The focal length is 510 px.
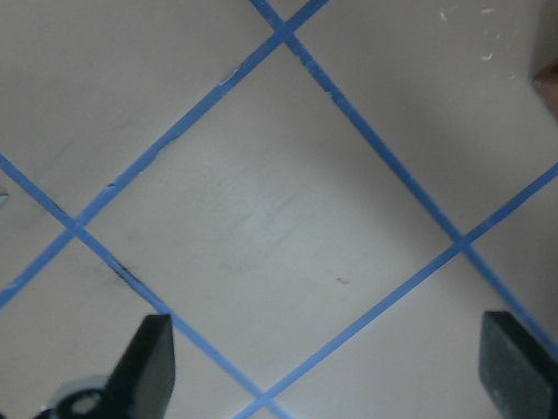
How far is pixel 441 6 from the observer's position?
39.4cm

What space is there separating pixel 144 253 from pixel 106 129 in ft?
0.365

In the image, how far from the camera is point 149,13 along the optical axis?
396mm

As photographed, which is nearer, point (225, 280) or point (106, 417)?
point (106, 417)

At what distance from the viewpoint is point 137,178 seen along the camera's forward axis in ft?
1.423

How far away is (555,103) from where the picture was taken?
40.5cm

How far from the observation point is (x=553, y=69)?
39.9 cm

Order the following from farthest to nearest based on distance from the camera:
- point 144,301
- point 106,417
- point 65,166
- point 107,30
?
point 144,301, point 65,166, point 107,30, point 106,417

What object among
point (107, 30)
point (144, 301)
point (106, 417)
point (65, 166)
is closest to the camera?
point (106, 417)

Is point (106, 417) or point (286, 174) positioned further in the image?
point (286, 174)

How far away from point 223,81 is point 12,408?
37.0 centimetres

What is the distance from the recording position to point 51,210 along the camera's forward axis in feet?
1.448

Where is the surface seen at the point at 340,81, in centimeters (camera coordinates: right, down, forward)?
(5.0, -10.4, 41.0)

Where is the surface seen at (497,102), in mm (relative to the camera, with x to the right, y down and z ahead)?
(180, -88, 414)

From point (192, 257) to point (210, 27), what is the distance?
19.4 cm

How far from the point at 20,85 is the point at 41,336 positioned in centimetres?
22.5

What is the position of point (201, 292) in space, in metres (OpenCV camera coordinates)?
(-0.069, 0.075, 0.464)

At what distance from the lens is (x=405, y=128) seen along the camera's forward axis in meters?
0.421

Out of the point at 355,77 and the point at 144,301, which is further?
the point at 144,301

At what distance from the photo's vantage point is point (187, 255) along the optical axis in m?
0.454

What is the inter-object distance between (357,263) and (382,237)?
0.105ft

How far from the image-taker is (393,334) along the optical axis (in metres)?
0.477

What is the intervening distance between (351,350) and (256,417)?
0.378 feet
